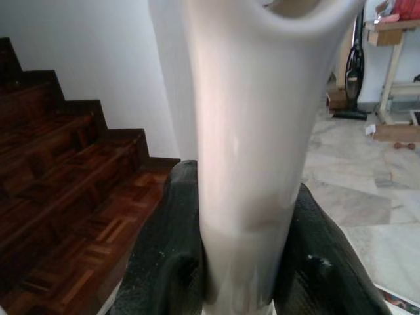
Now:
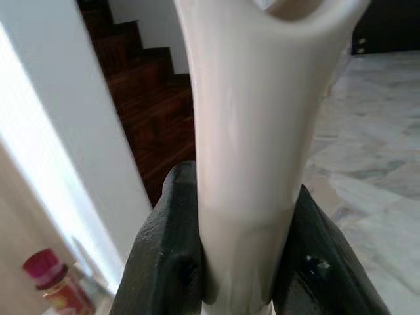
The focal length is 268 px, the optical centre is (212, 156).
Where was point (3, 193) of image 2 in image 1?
out of view
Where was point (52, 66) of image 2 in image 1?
out of view
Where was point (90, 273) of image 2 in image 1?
out of view
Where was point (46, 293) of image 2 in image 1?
out of view
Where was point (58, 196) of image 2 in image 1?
out of view
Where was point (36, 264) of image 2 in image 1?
out of view
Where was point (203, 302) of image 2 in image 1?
on the gripper
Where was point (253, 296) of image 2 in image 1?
on the gripper
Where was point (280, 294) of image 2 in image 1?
on the gripper
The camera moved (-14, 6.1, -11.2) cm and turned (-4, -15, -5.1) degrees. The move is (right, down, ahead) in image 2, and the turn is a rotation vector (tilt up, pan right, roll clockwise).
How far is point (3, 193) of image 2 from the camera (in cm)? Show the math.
Match in image 1: out of view, so can't triangulate
Estimated depth: about 88.1 cm
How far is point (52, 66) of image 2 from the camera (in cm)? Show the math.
Match in image 1: out of view, so can't triangulate
Estimated depth: about 53.0 cm
